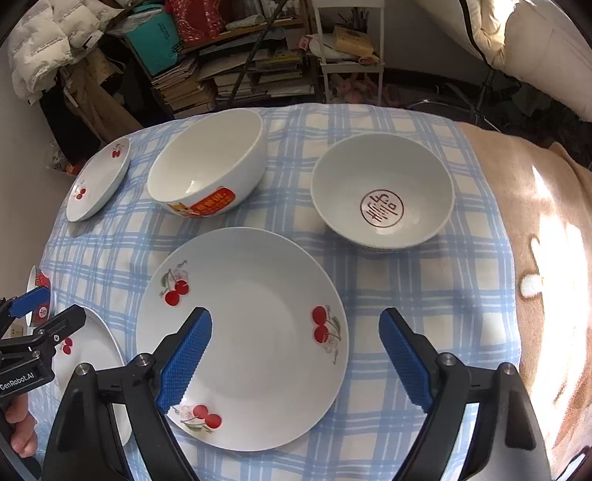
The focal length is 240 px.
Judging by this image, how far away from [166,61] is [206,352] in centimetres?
99.8

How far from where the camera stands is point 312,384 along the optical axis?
0.524ft

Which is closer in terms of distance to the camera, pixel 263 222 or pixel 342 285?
pixel 342 285

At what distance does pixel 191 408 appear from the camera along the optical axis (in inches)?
6.10

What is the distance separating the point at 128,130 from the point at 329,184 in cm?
111.5

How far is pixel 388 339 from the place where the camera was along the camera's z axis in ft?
0.319

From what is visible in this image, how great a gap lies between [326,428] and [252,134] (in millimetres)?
285

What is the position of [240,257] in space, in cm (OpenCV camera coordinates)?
(-5.1, 1.5, 21.3)

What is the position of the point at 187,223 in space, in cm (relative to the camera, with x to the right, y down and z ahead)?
(-12.2, -1.9, 25.0)

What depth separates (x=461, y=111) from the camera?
0.741m

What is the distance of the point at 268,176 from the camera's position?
250 millimetres

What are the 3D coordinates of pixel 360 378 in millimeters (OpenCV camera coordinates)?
(50, 106, 158)

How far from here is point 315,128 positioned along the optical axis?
0.278 meters

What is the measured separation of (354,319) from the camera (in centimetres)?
17.6

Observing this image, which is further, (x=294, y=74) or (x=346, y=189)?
(x=294, y=74)

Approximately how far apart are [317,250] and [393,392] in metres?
0.137

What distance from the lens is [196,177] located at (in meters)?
0.270

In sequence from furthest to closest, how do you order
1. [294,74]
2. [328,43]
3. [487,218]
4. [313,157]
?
1. [294,74]
2. [328,43]
3. [313,157]
4. [487,218]

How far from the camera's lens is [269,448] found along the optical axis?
12.3 cm

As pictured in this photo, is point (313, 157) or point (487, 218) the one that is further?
point (313, 157)

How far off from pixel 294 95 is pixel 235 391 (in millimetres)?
1036

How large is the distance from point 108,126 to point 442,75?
5.382 feet

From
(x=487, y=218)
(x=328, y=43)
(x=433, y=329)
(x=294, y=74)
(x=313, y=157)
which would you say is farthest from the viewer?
(x=294, y=74)
